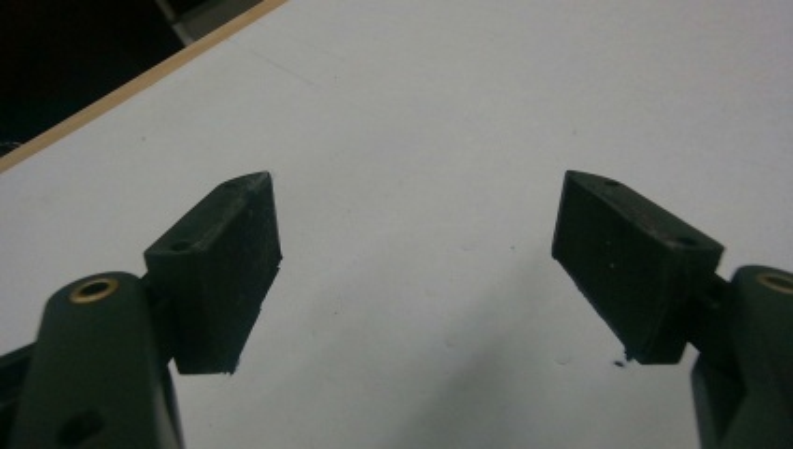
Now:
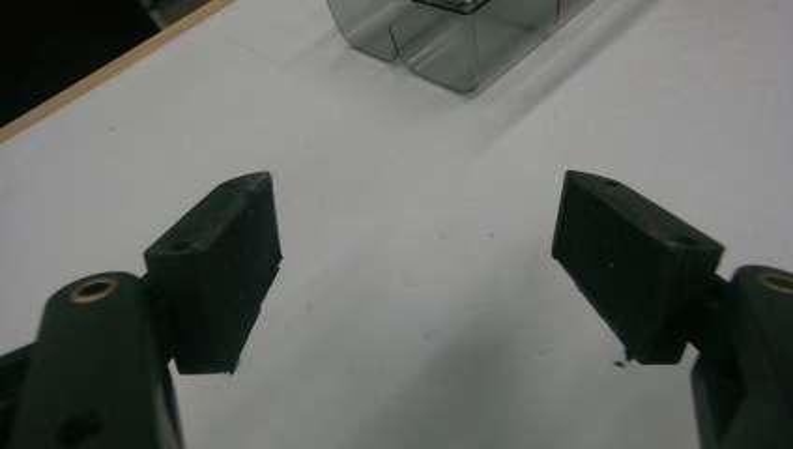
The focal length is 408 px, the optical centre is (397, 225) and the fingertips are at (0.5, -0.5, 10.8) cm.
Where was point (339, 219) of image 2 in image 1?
[361, 229]
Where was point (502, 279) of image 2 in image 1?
[523, 291]
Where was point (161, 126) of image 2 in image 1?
[191, 137]
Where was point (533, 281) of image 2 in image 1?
[554, 293]
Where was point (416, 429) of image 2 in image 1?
[438, 433]
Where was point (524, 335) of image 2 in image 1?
[545, 345]
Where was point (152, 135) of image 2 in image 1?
[182, 145]
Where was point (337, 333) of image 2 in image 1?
[359, 339]
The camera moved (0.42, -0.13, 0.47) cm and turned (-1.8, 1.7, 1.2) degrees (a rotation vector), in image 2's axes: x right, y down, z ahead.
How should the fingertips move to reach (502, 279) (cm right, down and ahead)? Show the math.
In image 1: (523, 291)
Lens distortion: small
Without the rotation = (523, 291) rotated by (1.8, -1.7, -1.2) degrees = (511, 275)
Parallax in x = 511 - 502 = 9 px, too small to triangulate
Depth by eye: about 14.2 cm
Right of the camera = (x - centre x) * depth / focal length = (502 - 397) * 14.2 / 408 = 3.7 cm
Down from the camera = (y - centre y) * depth / focal length = (279 - 225) * 14.2 / 408 = 1.9 cm
From the fingertips = (right, down, depth) - fingertips = (3.7, 1.9, 14.2) - (0.5, -0.5, 10.8) = (3.2, 2.4, 3.4) cm
Between the fingers? no
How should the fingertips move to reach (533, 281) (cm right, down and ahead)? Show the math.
In image 1: (554, 293)
Lens distortion: small
Without the rotation = (554, 293) rotated by (1.8, -1.7, -1.2) degrees = (541, 276)
Parallax in x = 541 - 533 = 8 px, too small to triangulate
Depth by eye: about 13.9 cm
Right of the camera = (x - centre x) * depth / focal length = (533 - 397) * 13.9 / 408 = 4.6 cm
Down from the camera = (y - centre y) * depth / focal length = (281 - 225) * 13.9 / 408 = 1.9 cm
From the fingertips = (right, down, depth) - fingertips = (4.6, 1.9, 13.9) - (0.5, -0.5, 10.8) = (4.1, 2.4, 3.1) cm
Between the fingers? no
